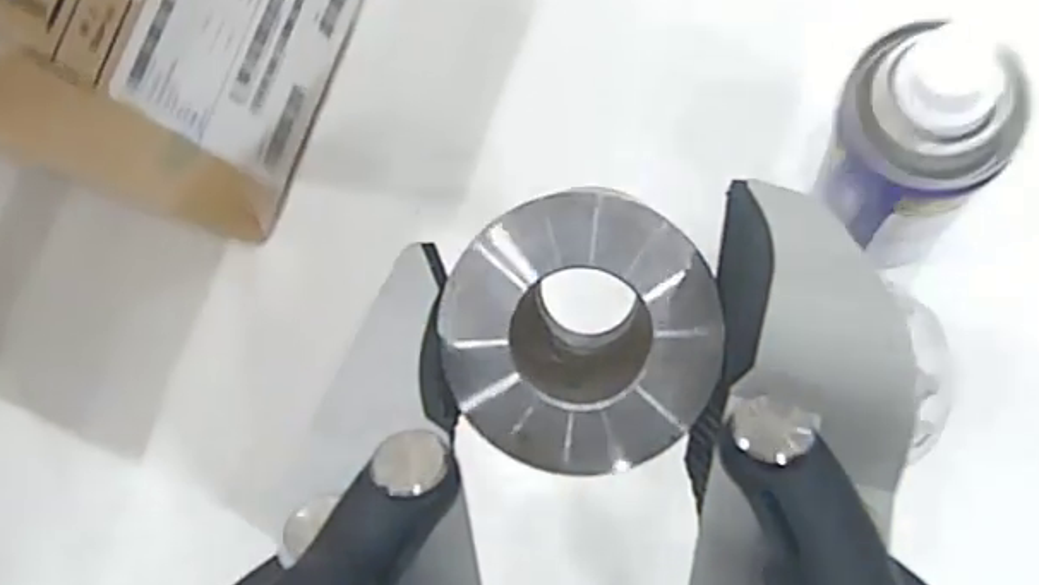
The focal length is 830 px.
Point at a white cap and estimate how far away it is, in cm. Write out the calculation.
Location: (948, 79)
Opposite edges: (924, 31), (974, 129)
Size in the image = sqrt((974 - 924)^2 + (129 - 31)^2) = 110 px
True size ≈ 2.5 cm
Distance from the camera = focal length * true size / size in the image = 830 * 2.5 / 110 = 18.9 cm
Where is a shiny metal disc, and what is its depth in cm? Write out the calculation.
Location: (566, 400)
Opposite edges: (537, 199), (627, 468)
Size in the image = sqrt((627 - 537)^2 + (468 - 199)^2) = 284 px
True size ≈ 3.7 cm
Distance from the camera = focal length * true size / size in the image = 830 * 3.7 / 284 = 10.8 cm
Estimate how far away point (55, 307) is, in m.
0.340
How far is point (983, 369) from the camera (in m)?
0.268
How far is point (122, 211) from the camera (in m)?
0.343
